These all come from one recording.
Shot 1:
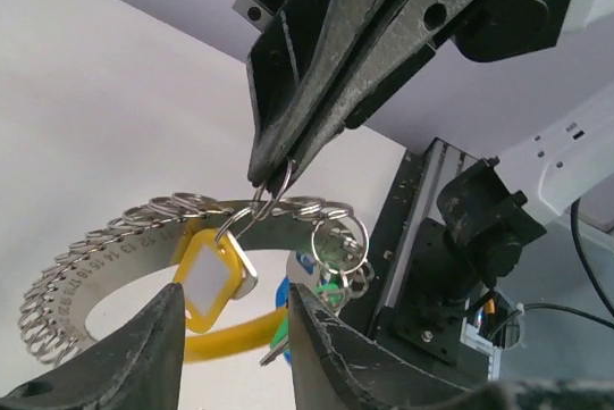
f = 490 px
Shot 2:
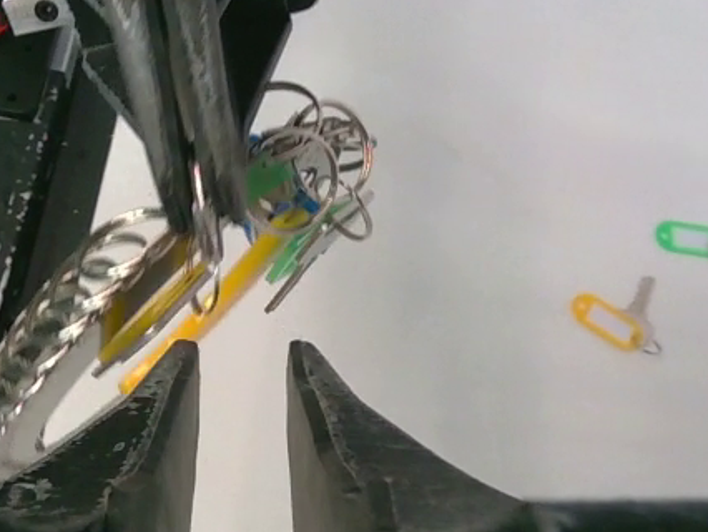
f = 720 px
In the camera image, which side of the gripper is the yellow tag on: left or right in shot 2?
Right.
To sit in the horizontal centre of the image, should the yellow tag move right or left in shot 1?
Right.
